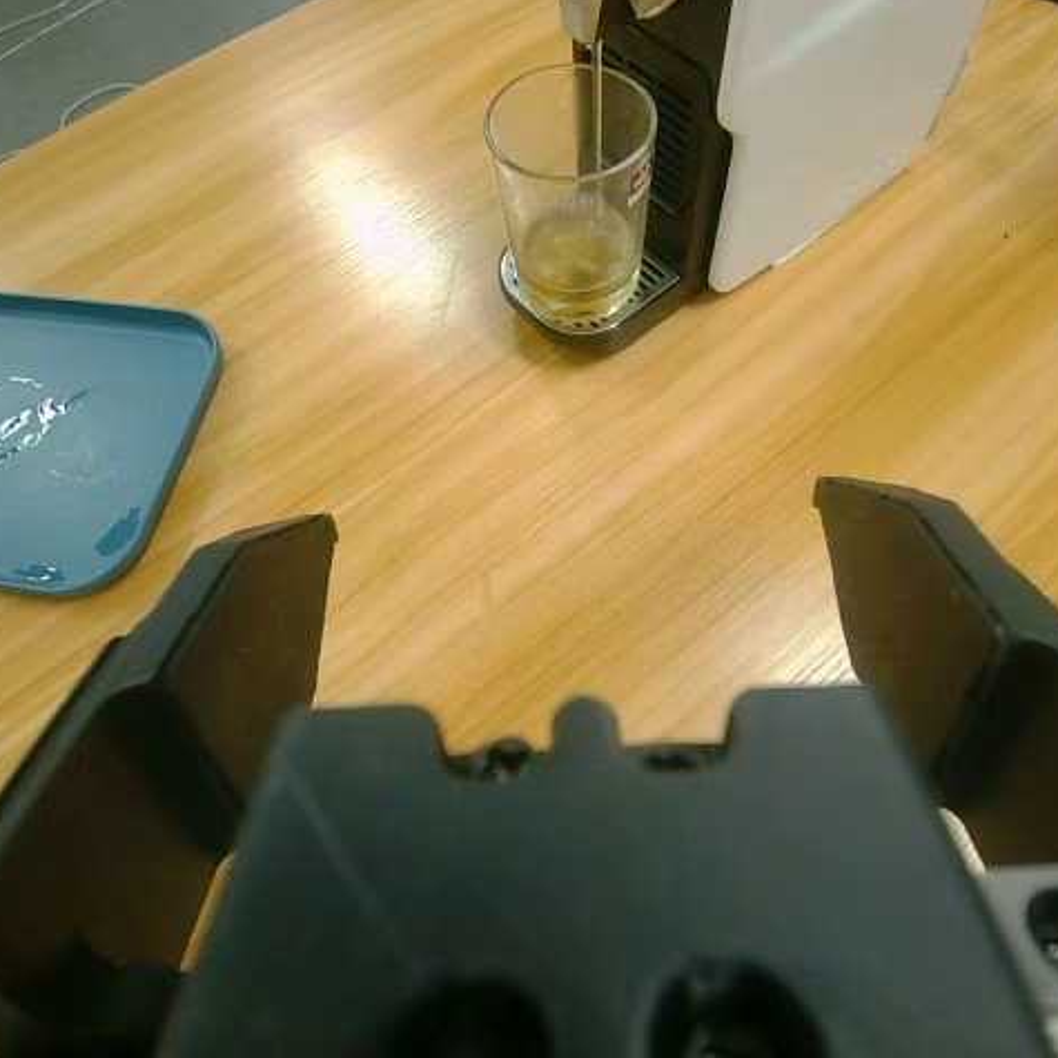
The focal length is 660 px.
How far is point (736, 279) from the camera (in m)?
0.363
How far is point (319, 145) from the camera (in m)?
0.434
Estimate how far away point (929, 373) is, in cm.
35.3
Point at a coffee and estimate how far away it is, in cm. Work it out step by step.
Location: (575, 268)
Edge pixels: (520, 264), (638, 253)
Size in pixels = √((638 − 520)² + (264 − 253)²) = 119 px
Real size ≈ 5.7 cm
Distance from the camera = focal length × real size / size in pixels = 660 × 5.7 / 119 = 31.6 cm
